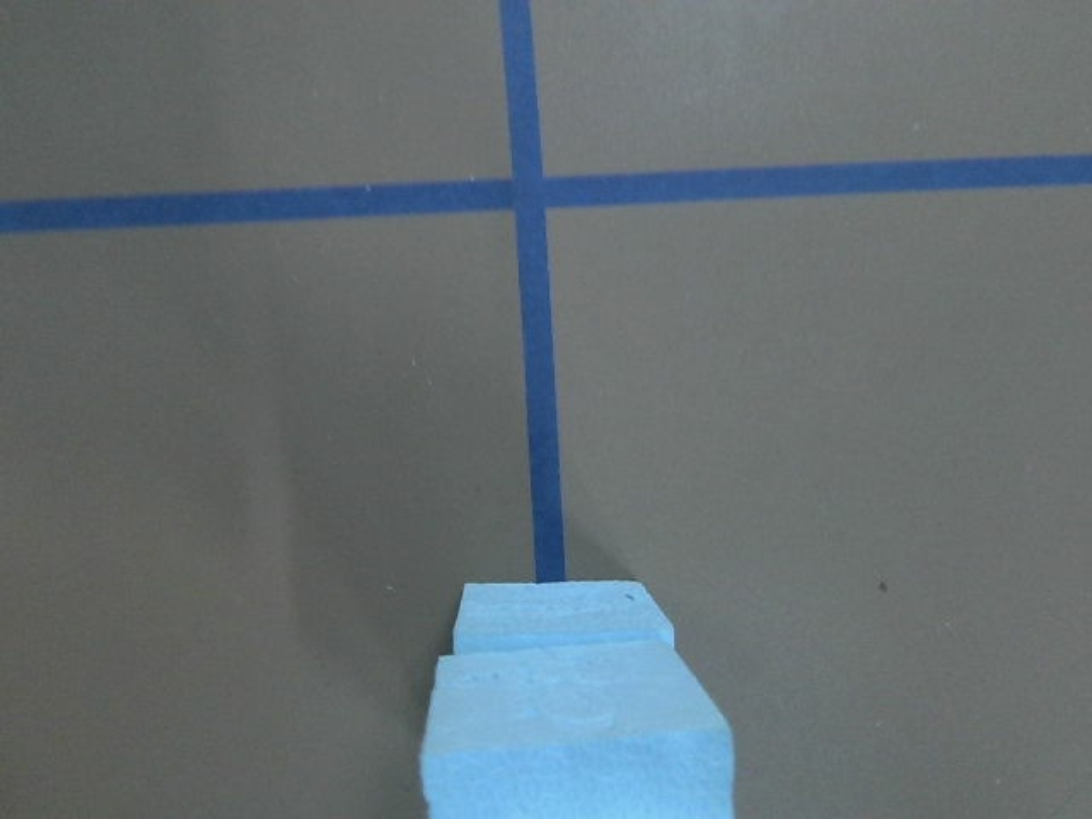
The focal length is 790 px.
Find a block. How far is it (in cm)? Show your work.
Pixel: (623, 621)
Endpoints: (457, 618), (662, 614)
Size in the image = √((662 − 457)² + (618 − 614)²) = 205 px
Actual size ≈ 5.7 cm
Distance from the camera = focal length × actual size / size in the image = 790 × 5.7 / 205 = 22.0 cm
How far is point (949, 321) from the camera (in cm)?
26.6
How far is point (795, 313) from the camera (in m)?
0.264
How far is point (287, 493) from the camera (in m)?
0.256
